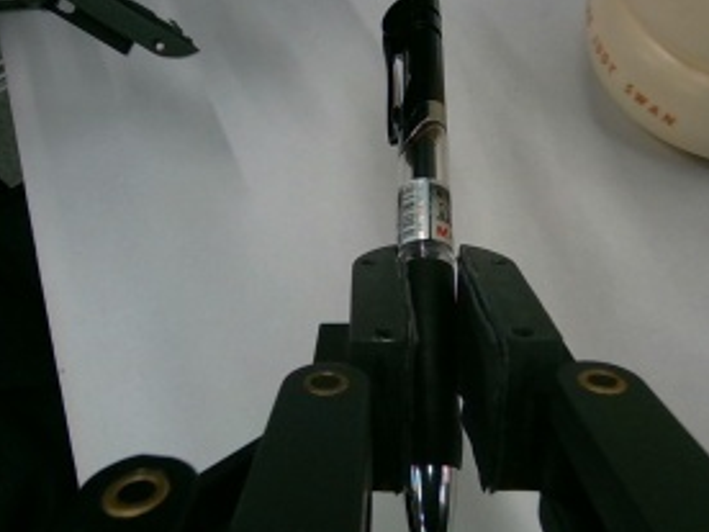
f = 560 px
Seen from the camera, the point at (340, 281) lies at a depth of 178mm.
Ranking the point at (471, 263) and the point at (332, 209) by depth, the farther comes out as the point at (332, 209).
The point at (525, 119) lies at a distance from the point at (538, 461) of about 138mm.
